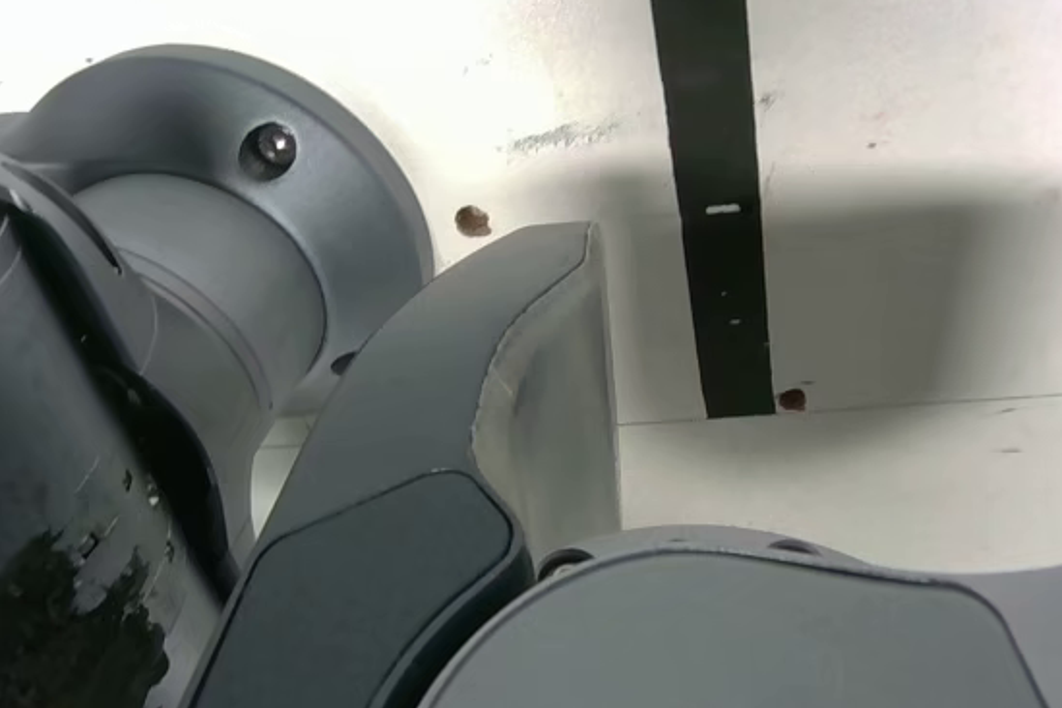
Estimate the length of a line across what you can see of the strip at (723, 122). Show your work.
Real size ≈ 2.0 cm
Opposite edges: (667, 128), (756, 120)
Size in the image = sqrt((756 - 667)^2 + (128 - 120)^2) = 89 px
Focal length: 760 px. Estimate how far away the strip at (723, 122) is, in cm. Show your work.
Distance from the camera = focal length * real size / size in the image = 760 * 2.0 / 89 = 17.1 cm
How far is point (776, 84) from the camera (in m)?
0.167
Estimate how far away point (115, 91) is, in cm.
16.8
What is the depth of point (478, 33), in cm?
16.6
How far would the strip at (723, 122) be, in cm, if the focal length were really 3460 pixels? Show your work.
Distance from the camera = focal length * real size / size in the image = 3460 * 2.0 / 89 = 77.8 cm
